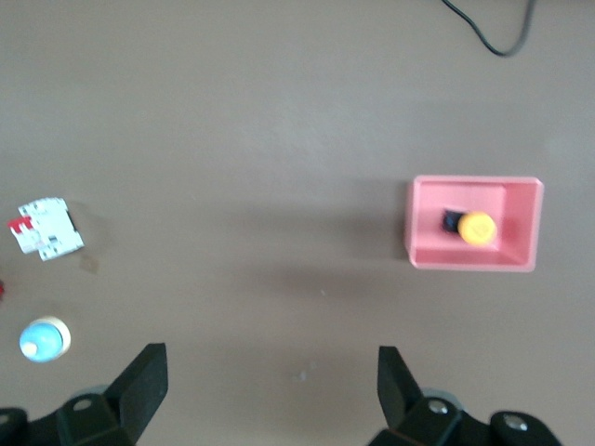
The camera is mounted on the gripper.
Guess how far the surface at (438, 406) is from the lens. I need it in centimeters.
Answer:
I'd say 10.3 centimeters.
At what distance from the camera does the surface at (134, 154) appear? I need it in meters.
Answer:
The surface at (134, 154) sits about 0.512 meters away.
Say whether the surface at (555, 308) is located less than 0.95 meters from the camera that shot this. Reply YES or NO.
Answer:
YES.
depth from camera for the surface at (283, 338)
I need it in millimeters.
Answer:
It's roughly 537 millimeters from the lens.
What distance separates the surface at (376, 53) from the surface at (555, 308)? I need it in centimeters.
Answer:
Just about 43.2 centimeters.
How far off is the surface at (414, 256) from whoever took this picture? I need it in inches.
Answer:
Its depth is about 17.4 inches.
